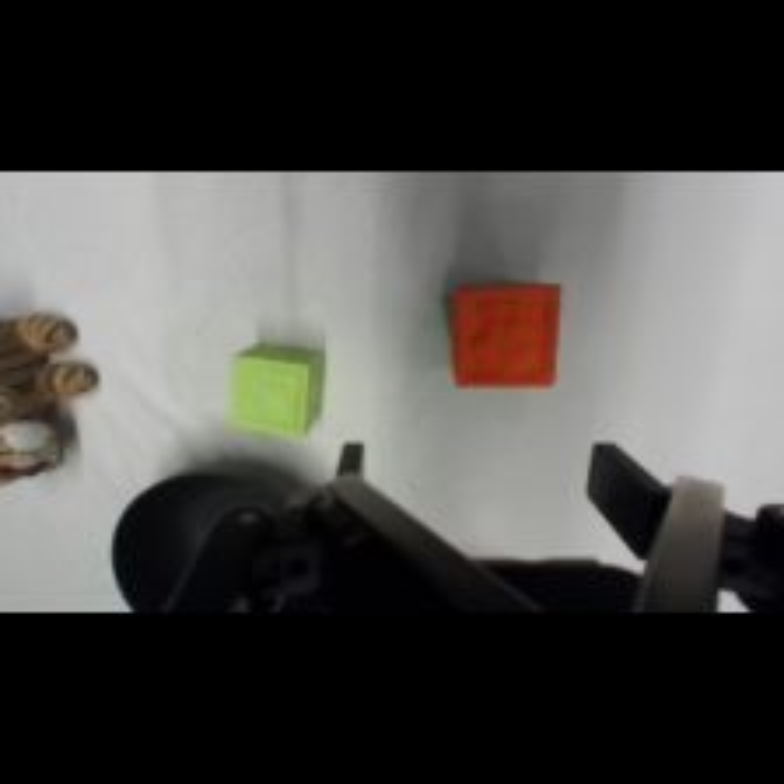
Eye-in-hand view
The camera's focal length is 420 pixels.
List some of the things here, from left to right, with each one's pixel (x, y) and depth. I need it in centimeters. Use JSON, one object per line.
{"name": "brown striped plush toy", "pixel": [29, 383], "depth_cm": 34.3}
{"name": "green block", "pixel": [274, 390], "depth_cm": 30.5}
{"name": "red block", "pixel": [502, 337], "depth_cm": 25.6}

